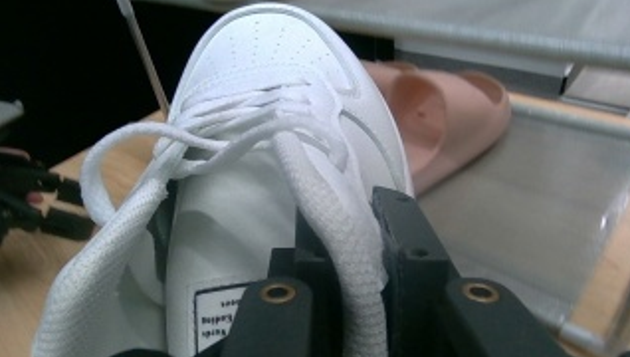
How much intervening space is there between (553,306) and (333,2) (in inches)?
10.09

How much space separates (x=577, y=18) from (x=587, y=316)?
7.68 inches

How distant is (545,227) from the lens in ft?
1.152

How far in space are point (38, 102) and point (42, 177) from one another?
77.0 cm

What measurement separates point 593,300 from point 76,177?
21.51 inches

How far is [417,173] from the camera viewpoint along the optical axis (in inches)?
15.26

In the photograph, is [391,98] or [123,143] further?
[123,143]

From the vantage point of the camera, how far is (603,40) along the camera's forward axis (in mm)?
191

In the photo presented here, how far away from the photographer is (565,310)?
290 mm

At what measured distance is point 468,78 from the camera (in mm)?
460

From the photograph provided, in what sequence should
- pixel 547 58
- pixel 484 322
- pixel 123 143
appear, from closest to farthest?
pixel 484 322
pixel 547 58
pixel 123 143

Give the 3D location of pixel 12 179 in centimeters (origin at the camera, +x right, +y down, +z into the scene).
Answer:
(-27.4, 0.1, 38.9)

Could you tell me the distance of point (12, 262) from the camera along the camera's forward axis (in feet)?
1.381

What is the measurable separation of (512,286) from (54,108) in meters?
1.121

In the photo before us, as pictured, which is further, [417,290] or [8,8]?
[8,8]

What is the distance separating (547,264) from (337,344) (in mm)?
298

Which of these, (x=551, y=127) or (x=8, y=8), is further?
(x=8, y=8)

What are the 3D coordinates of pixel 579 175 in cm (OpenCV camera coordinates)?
(24.2, -0.3, 39.1)

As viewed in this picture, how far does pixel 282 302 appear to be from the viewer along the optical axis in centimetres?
6.8

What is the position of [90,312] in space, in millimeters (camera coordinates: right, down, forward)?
(-45, 27, 85)

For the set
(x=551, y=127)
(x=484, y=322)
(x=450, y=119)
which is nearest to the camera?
(x=484, y=322)

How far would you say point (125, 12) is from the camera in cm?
43.3

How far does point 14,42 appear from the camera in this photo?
3.166ft
